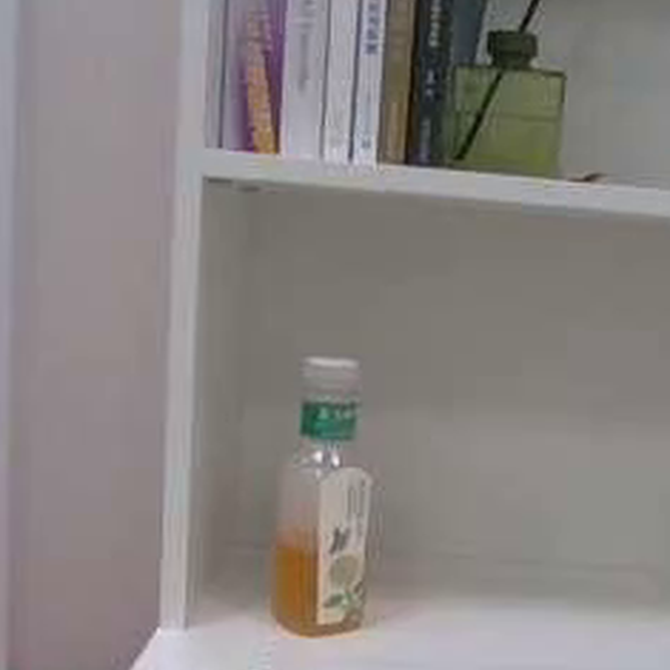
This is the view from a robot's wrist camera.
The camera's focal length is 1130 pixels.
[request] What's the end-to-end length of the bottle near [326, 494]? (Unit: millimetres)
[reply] ~204 millimetres.
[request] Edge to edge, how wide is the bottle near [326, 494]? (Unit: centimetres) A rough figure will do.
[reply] ~7 centimetres.
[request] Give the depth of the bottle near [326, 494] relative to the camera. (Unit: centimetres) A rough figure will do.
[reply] ~81 centimetres.
